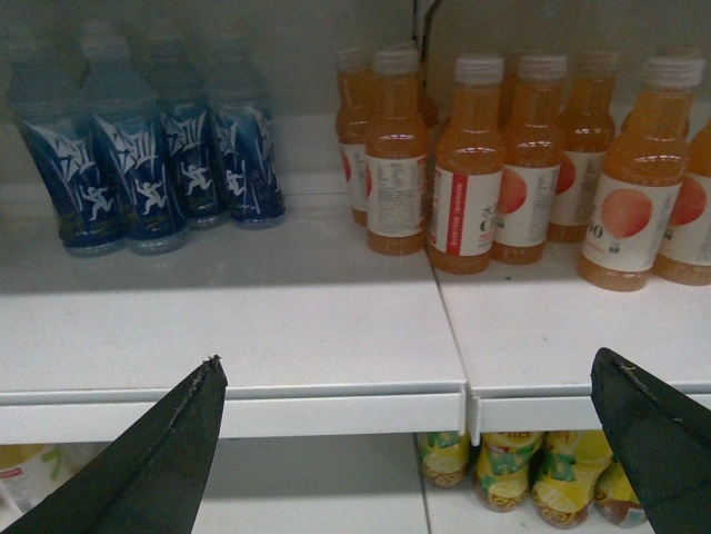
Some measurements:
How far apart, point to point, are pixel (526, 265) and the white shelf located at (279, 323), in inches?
10.4 in
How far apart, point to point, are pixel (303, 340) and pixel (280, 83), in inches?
13.2 in
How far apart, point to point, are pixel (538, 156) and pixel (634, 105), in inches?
3.3 in
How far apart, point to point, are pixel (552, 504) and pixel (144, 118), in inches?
23.8 in
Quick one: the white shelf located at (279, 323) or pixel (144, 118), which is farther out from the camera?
Pixel (144, 118)
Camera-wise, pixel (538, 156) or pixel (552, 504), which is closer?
Pixel (538, 156)
